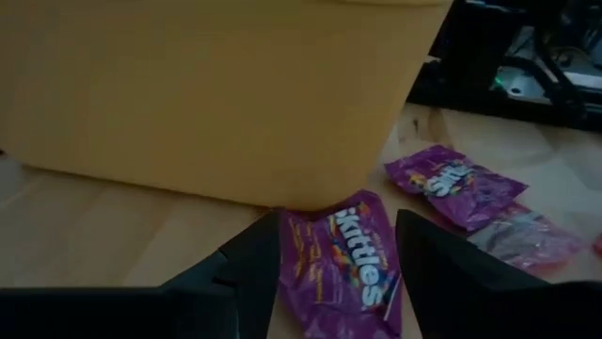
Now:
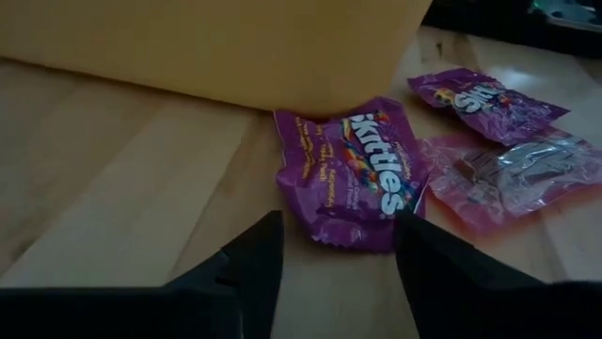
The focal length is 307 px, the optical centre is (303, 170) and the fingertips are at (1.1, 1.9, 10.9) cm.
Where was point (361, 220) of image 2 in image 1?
[345, 313]
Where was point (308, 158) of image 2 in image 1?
[300, 257]
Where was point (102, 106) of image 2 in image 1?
[124, 209]
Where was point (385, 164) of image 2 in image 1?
[365, 258]
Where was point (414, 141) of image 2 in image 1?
[390, 231]
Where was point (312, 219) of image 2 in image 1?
[304, 317]
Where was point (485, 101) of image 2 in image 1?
[454, 183]
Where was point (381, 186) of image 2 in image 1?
[361, 280]
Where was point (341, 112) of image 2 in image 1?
[328, 207]
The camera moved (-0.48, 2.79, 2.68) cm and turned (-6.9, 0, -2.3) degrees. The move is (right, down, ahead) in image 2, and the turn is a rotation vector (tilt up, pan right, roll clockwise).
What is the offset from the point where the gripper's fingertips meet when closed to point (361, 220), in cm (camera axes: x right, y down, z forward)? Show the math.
Same point in image 1: (345, 313)
Lens distortion: small
Without the rotation = (345, 313) rotated by (6.9, 0, 2.3) degrees = (338, 272)
Shift in y = 272 − 220 = 52 px
Pixels from centre = 272 − 170 = 102 px
Depth = (focal length × move down − pixels from centre × move ahead) ÷ shift = (307 × 2.79 − 102 × 2.68) ÷ 52 = (856.53 − 273.36) ÷ 52 = 583.17 ÷ 52 = 11.2 cm
Right of the camera = (x − centre x) × depth ÷ focal length = (361 − 303) × 11.2 ÷ 307 = 2.1 cm
Down from the camera = (y − centre y) × depth ÷ focal length = (220 − 170) × 11.2 ÷ 307 = 1.8 cm
Offset = (right, down, depth) − fingertips = (2.1, 1.8, 11.2) − (1.1, 1.9, 10.9) = (1.0, -0.1, 0.3) cm
Between the fingers? yes
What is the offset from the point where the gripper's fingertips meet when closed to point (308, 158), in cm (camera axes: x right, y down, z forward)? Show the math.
Same point in image 1: (300, 257)
Lens distortion: small
Without the rotation = (300, 257) rotated by (6.9, 0, 2.3) degrees = (297, 218)
Shift in y = 218 − 158 = 60 px
Pixels from centre = 218 − 170 = 48 px
Depth = (focal length × move down − pixels from centre × move ahead) ÷ shift = (307 × 2.79 − 48 × 2.68) ÷ 60 = (856.53 − 128.64) ÷ 60 = 727.89 ÷ 60 = 12.1 cm
Right of the camera = (x − centre x) × depth ÷ focal length = (308 − 303) × 12.1 ÷ 307 = 0.2 cm
Down from the camera = (y − centre y) × depth ÷ focal length = (158 − 170) × 12.1 ÷ 307 = -0.5 cm
Offset = (right, down, depth) − fingertips = (0.2, -0.5, 12.1) − (1.1, 1.9, 10.9) = (-0.9, -2.4, 1.2) cm
Between the fingers? no
